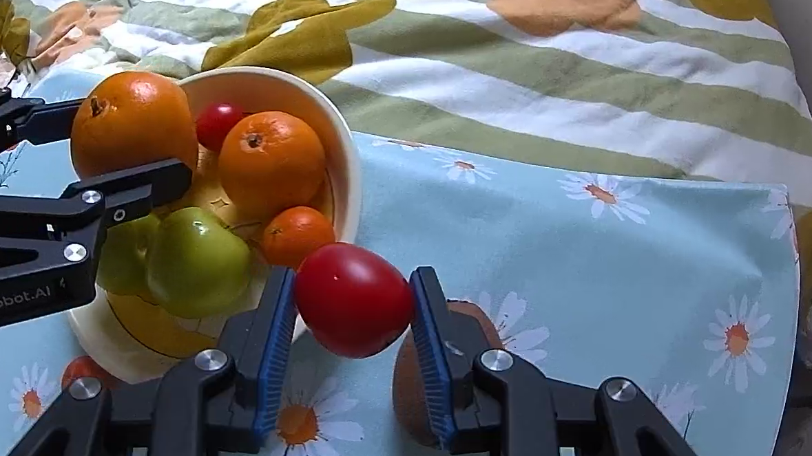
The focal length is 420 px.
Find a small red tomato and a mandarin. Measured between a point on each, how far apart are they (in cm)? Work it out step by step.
Small red tomato: pixel (353, 298), depth ≈ 10.3 cm
Mandarin: pixel (273, 155), depth ≈ 20.5 cm
Difference across the image ≈ 5.6 cm
Depth difference = 20.5 - 10.3 = 10.2 cm
Straight-line distance = sqrt(difference across the image^2 + depth difference^2) = sqrt(5.6^2 + 10.2^2) = 11.6 cm
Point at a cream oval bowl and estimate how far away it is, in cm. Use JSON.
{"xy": [253, 90], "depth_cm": 26.1}
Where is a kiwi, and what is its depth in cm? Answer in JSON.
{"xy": [407, 388], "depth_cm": 15.8}
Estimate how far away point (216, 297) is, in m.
0.184
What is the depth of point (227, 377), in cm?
7.1
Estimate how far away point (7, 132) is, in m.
0.144
